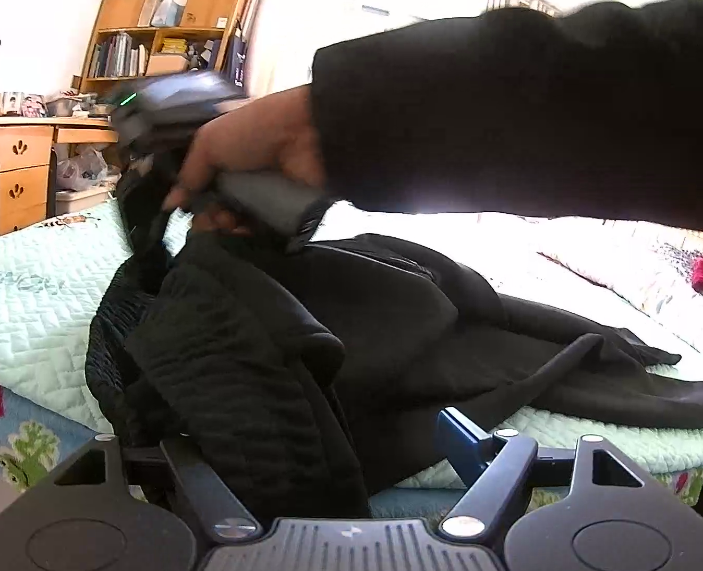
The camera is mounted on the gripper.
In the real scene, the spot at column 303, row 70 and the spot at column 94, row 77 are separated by 141 cm, point to point.
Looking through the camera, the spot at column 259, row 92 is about 230 cm away.
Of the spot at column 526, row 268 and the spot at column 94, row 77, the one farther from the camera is the spot at column 94, row 77.
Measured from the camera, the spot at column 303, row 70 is 232 cm away.
